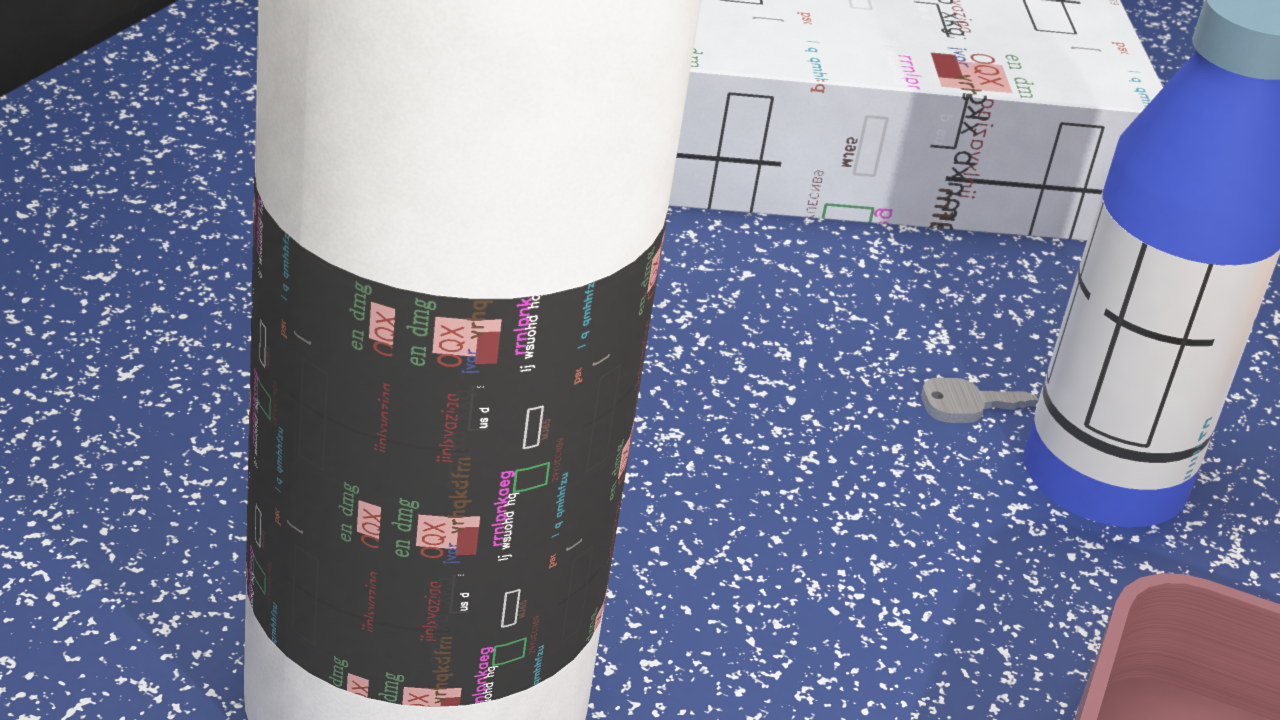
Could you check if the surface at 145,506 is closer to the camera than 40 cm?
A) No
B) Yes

A

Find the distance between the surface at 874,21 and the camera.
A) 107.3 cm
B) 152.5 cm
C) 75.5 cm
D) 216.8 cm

C

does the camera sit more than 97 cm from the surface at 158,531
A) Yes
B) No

B

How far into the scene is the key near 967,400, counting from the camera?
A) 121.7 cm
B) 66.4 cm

B

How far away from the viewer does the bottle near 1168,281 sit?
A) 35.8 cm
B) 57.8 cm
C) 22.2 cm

B

